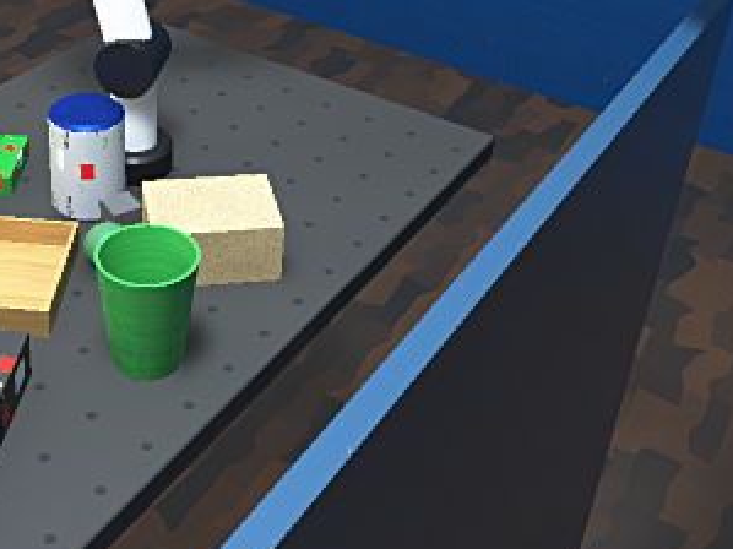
Operator: Need depth of the cup at 148,310 from the camera.
Robot: 926 millimetres.
Operator: When you look at this picture and think about how far things are from the camera, which would you say is nearer, the spot at pixel 239,258 or the spot at pixel 11,359?
Robot: The spot at pixel 11,359.
Operator: Range to the box at 221,224?
Robot: 1066 millimetres.
